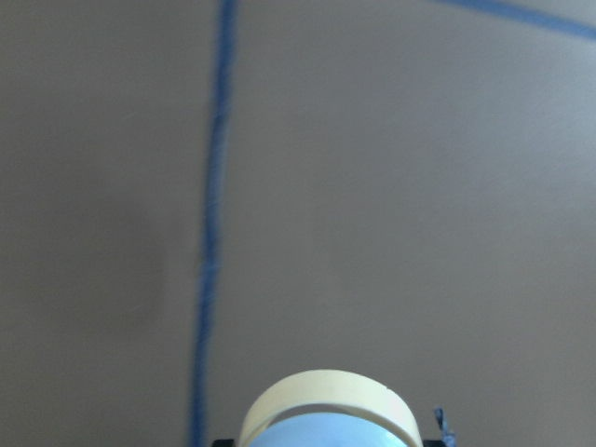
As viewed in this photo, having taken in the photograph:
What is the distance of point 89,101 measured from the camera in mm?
216

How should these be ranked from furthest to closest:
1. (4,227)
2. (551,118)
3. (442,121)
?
1. (551,118)
2. (442,121)
3. (4,227)

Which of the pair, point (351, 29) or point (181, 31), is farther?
point (351, 29)

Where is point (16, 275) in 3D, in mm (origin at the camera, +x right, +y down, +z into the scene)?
(-141, 25, 216)

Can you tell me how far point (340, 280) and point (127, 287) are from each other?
0.422 feet

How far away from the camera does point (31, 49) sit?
8.05 inches

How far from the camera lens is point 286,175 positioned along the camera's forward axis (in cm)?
25.8

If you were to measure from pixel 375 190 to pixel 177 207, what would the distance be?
12.5 centimetres

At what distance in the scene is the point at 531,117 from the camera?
0.320 m

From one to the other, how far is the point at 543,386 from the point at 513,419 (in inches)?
1.52

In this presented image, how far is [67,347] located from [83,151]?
10.4cm

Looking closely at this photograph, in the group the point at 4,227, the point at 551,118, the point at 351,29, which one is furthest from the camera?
the point at 551,118

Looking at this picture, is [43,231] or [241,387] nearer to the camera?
[43,231]

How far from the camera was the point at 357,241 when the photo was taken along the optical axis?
281 millimetres

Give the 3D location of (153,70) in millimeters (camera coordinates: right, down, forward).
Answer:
(-75, -81, 225)

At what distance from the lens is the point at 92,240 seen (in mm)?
226

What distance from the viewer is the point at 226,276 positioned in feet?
0.832

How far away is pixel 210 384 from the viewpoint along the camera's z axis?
25.9 centimetres

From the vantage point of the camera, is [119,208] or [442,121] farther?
[442,121]

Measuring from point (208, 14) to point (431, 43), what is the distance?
5.66 inches

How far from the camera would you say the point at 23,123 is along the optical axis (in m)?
0.208

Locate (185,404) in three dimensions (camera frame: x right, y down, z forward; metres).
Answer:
(-0.066, 0.105, 0.256)

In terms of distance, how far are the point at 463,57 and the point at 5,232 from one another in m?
0.291
